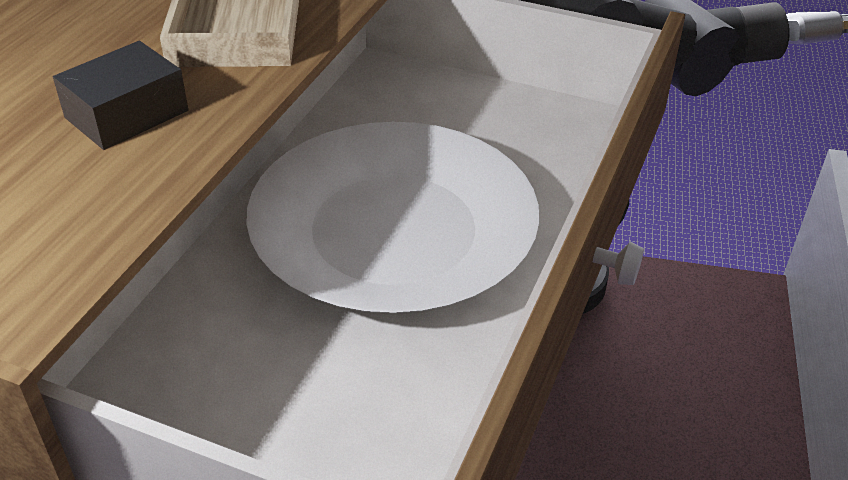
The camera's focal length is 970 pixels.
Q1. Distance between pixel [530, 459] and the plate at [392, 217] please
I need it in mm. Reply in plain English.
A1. About 464 millimeters apart.

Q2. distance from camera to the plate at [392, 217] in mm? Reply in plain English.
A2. The plate at [392, 217] sits about 699 millimeters away.

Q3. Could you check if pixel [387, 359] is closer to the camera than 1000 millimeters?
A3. Yes

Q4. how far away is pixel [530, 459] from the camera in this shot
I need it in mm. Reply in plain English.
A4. 1060 millimeters.

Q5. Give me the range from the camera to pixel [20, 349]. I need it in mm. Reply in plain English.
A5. The depth is 476 millimeters.

